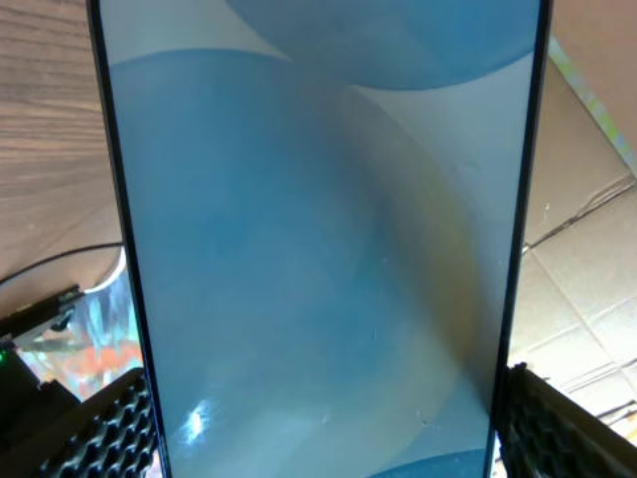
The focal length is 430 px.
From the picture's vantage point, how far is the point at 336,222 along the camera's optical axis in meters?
0.07

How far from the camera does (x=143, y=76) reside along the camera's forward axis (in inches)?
2.60

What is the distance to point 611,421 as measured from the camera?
2.949ft

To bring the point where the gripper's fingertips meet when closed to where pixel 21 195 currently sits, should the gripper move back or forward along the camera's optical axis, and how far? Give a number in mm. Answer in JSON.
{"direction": "forward", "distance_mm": 191}

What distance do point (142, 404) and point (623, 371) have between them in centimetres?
104.3

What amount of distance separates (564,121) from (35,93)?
2.729ft

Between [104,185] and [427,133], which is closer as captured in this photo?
[427,133]

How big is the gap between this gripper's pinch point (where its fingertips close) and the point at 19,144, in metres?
0.23

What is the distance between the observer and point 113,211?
0.45m

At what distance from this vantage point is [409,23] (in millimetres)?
65

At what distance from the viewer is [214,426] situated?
0.09 meters

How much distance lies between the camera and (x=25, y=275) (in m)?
0.43

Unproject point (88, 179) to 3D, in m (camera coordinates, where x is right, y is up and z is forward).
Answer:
(-0.181, 0.046, 0.337)

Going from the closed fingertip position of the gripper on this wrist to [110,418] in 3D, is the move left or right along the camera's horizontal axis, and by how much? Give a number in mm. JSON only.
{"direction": "left", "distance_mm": 39}

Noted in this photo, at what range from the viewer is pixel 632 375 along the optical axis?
866mm

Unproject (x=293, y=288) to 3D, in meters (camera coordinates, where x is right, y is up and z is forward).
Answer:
(-0.004, -0.009, 0.078)

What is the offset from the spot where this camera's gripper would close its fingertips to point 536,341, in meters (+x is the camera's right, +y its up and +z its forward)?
(0.456, -0.181, 0.800)

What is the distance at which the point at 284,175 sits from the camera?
72 millimetres

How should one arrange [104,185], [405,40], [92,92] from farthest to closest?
[104,185]
[92,92]
[405,40]

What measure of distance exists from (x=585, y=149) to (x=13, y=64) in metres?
0.87

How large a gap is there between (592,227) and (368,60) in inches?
35.75

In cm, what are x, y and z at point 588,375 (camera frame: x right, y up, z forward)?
(55.9, -28.2, 88.7)

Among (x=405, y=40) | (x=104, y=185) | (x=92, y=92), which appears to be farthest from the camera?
(x=104, y=185)

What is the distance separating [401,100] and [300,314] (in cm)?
4.1

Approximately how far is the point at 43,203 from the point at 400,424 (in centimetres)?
32.5

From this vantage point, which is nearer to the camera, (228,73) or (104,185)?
(228,73)

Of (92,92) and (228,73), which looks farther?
(92,92)
